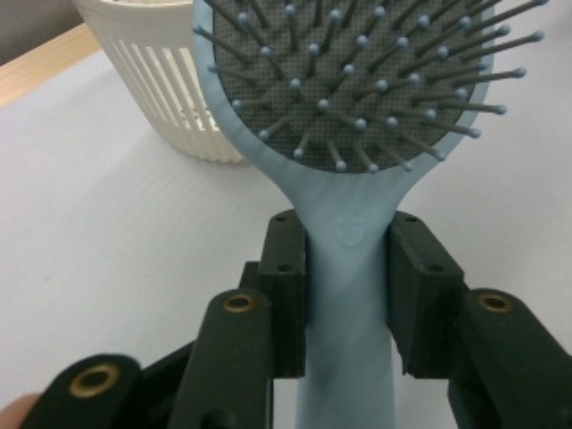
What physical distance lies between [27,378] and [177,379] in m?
0.159

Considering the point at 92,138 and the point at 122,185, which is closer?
the point at 122,185

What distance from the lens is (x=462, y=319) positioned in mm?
67

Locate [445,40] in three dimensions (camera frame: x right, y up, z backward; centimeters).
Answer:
(3.4, 3.7, -8.0)

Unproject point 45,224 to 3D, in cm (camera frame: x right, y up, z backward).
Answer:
(-14.0, -0.6, -23.4)

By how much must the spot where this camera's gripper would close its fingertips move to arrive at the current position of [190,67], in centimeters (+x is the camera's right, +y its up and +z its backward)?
(-6.0, 7.4, -6.4)

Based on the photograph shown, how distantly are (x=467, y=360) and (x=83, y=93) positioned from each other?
0.321 metres

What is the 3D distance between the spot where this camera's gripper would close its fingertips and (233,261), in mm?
105

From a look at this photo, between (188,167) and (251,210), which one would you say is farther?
(188,167)

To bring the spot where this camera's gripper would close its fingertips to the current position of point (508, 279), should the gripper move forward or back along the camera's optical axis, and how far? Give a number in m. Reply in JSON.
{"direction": "forward", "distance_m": 0.070}

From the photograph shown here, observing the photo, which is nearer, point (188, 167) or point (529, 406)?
point (529, 406)

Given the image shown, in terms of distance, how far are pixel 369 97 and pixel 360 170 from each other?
1.6 cm

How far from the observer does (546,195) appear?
20.7 centimetres

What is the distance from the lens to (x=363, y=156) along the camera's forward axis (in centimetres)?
8.3

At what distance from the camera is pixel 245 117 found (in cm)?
8.6

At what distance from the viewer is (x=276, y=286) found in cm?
7.6

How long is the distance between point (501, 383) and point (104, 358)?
0.059m

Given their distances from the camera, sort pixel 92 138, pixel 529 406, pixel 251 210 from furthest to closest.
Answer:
1. pixel 92 138
2. pixel 251 210
3. pixel 529 406

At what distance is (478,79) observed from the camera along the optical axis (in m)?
0.079

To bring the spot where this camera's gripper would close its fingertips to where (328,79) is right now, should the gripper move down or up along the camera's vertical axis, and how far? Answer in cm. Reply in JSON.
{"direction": "up", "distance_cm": 3.6}

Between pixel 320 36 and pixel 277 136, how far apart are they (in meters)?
0.023

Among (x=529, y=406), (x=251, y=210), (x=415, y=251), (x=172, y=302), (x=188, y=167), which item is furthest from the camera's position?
(x=188, y=167)

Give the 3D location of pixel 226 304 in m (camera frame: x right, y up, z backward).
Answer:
(-0.011, -0.017, -0.072)

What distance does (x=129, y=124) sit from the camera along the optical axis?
0.277 m

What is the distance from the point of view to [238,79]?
0.084 meters

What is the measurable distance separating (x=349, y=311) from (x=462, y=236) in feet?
0.444

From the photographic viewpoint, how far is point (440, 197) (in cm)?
21.4
